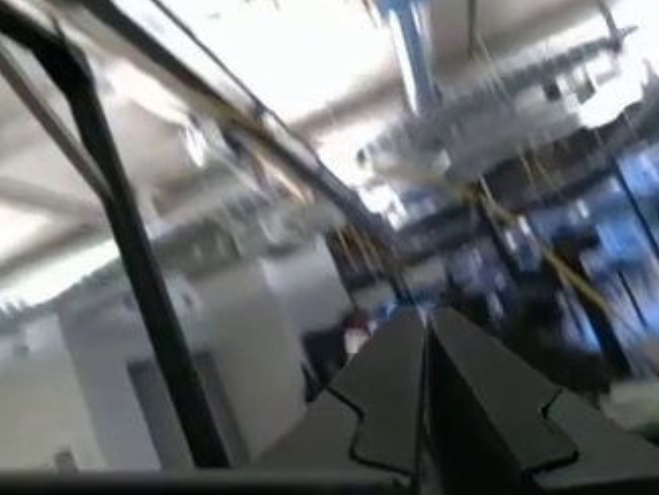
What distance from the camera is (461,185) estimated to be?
5.781 metres

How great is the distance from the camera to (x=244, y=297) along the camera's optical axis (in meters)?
5.903

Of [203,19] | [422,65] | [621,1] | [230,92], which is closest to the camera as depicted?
[230,92]

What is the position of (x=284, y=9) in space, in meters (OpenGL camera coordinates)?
(-0.236, 1.280, -3.493)

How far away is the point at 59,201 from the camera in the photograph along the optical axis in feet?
14.681

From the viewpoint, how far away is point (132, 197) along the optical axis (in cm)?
95.9

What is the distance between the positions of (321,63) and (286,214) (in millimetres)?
1894

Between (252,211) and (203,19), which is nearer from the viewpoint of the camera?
(203,19)

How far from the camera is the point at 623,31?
481.8 cm

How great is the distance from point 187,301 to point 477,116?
9.937 ft

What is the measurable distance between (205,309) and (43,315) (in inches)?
54.98

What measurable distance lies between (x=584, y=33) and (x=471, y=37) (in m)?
0.872

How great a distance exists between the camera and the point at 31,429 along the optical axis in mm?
5566

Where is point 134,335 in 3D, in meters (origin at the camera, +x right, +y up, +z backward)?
(-1.741, -0.788, -6.064)

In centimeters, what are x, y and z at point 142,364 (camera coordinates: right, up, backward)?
(-164.9, -103.2, -600.3)

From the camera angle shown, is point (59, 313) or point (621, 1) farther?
point (59, 313)

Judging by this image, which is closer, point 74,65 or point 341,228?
point 74,65

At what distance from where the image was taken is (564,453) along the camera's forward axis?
0.061 metres

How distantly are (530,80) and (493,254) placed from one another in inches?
58.65

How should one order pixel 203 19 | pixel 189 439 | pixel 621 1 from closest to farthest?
pixel 189 439
pixel 203 19
pixel 621 1

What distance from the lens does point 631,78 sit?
5.590 m

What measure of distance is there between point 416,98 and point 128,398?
11.685 ft

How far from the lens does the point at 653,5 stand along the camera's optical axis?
15.135 feet
